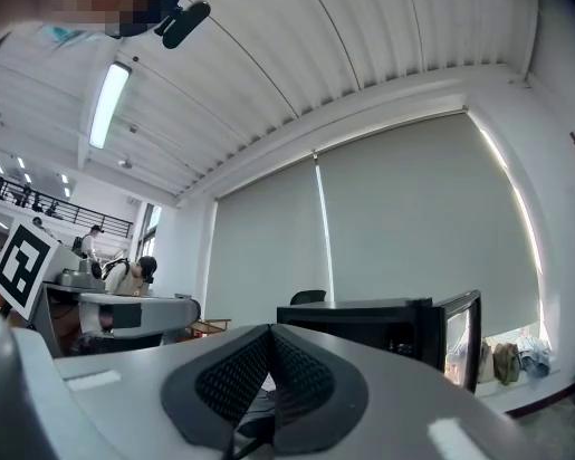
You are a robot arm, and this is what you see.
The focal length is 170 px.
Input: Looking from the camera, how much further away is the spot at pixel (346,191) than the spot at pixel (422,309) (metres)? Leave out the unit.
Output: 1.26
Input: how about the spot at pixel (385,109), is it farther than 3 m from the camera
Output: no
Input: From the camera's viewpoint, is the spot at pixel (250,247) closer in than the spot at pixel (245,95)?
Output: no
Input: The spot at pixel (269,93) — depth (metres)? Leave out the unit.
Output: 1.40
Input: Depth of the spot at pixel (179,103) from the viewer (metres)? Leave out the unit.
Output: 1.31
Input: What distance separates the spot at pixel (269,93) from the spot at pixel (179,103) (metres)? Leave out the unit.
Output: 0.92
